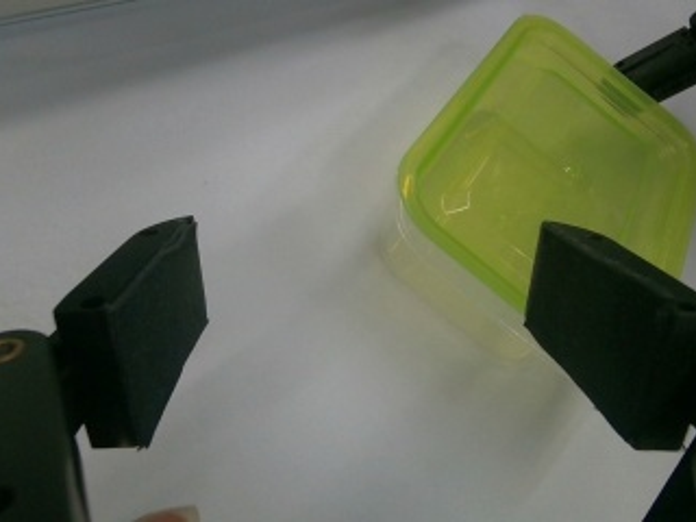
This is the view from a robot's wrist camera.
What's the 3D distance point (573, 57) to point (283, 59) (cm)? Return JSON.
Answer:
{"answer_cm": 14.2}
Depth to point (573, 57), please. Measure in cm. Return JSON.
Answer:
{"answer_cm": 23.4}
What's the distance to point (79, 96) from the camera position (cm)? Return JSON.
Answer:
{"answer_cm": 17.7}
depth from camera for point (631, 490)
Measure in cm. Return JSON.
Answer:
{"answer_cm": 19.5}
Check whether the distance from the camera to point (283, 59) is below 50 centimeters. Return JSON.
Answer:
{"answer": true}
How far are point (631, 490) and point (640, 288) from each other (cm)? Return JSON.
Answer:
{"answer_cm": 16.2}
